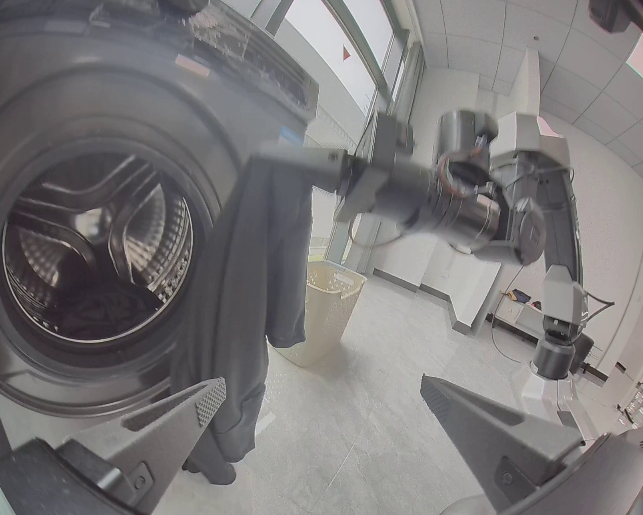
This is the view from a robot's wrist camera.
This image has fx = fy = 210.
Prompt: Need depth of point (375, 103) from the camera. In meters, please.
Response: 1.78 m

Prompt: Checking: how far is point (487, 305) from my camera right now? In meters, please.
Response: 1.42 m

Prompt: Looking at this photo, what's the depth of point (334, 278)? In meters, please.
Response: 1.02 m

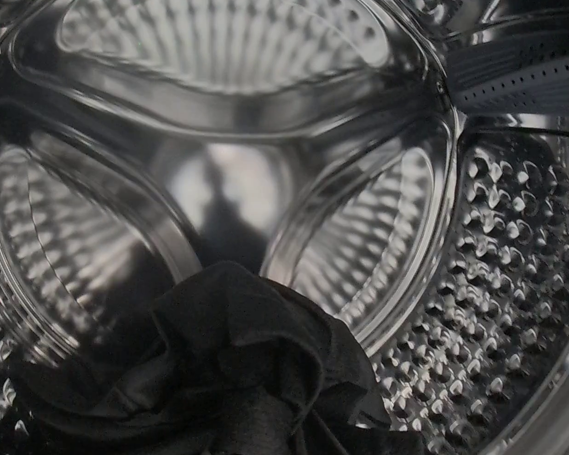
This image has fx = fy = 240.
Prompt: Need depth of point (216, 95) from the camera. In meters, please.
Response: 0.16 m

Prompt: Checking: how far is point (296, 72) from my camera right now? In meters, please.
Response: 0.18 m

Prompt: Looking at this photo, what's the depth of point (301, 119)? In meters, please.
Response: 0.18 m

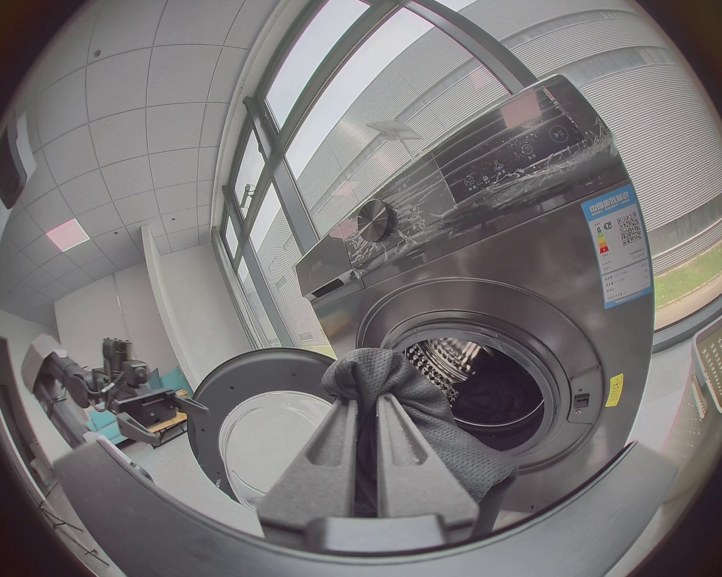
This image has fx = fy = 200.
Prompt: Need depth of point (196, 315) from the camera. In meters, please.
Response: 2.94 m

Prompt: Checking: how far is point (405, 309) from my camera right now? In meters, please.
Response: 0.30 m

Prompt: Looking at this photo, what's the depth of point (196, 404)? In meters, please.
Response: 0.28 m

